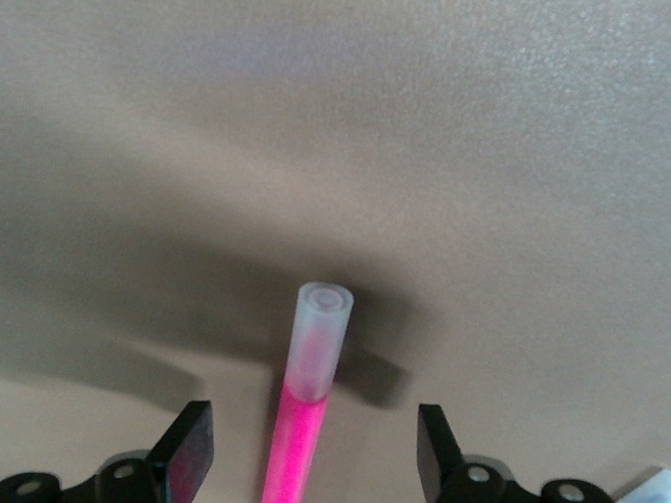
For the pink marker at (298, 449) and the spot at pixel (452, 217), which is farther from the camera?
The pink marker at (298, 449).
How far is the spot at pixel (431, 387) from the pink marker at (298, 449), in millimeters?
About 49 mm.
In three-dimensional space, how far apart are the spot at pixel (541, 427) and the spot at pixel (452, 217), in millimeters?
About 99 mm.
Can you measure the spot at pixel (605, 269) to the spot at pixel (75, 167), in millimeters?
About 146 mm.
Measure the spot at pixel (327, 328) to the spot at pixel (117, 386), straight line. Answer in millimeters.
About 80 mm.
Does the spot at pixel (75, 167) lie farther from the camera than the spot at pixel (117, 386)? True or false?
False.
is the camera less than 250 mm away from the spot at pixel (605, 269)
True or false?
True.
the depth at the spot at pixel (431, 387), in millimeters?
About 159 mm.
